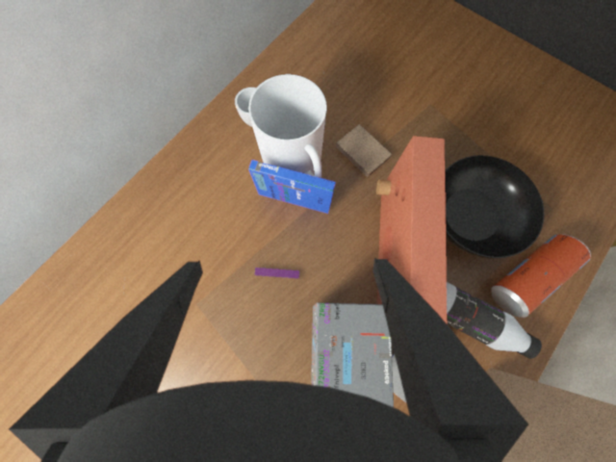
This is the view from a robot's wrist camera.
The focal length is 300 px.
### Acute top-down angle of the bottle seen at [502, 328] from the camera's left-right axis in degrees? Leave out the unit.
29

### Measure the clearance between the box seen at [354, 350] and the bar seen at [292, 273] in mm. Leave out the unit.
46

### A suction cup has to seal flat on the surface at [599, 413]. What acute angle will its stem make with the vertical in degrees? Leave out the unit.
90

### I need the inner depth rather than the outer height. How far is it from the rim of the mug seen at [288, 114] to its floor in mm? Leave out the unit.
128

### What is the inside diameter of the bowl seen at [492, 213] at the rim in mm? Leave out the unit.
154

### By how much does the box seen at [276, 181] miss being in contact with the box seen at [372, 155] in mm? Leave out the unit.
78

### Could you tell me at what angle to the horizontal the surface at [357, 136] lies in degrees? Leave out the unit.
0

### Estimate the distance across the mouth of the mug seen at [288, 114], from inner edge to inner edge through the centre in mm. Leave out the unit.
94

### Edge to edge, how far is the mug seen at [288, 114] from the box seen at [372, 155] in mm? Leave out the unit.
28

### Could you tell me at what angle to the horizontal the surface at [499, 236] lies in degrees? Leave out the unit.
32

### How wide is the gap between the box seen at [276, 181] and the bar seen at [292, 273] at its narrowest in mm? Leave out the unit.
101

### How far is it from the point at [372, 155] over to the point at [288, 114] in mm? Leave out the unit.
148

